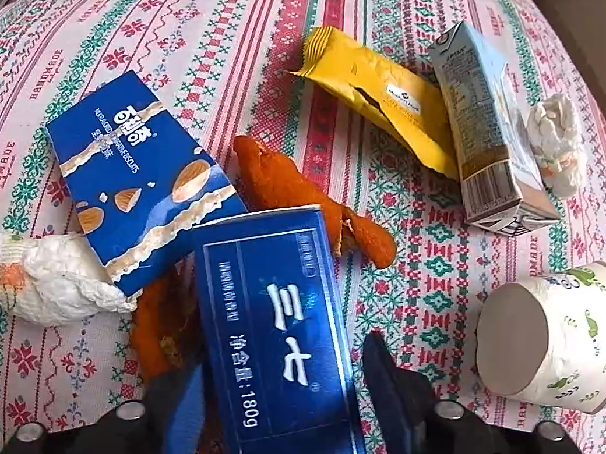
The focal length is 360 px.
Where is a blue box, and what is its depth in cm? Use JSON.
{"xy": [267, 287], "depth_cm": 10.1}
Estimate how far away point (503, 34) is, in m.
0.214
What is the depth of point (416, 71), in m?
0.196
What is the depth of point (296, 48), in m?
0.187
